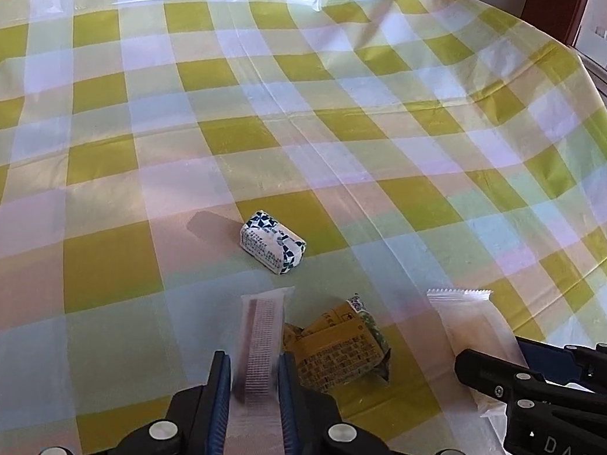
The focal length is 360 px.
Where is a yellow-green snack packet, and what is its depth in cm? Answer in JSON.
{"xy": [336, 353], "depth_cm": 15.1}
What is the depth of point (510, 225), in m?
0.26
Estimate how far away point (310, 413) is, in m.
0.09
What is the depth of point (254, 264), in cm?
20.4
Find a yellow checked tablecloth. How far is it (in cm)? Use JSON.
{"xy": [33, 213], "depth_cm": 21.5}
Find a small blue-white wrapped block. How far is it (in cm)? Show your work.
Position in the image: (271, 242)
Edges: (244, 223), (298, 264)
Size in the image = √((298 − 244)² + (264 − 223)²) = 68 px
True size ≈ 3.8 cm
Distance from the camera = focal length × true size ÷ size in the image = 360 × 3.8 ÷ 68 = 20.1 cm
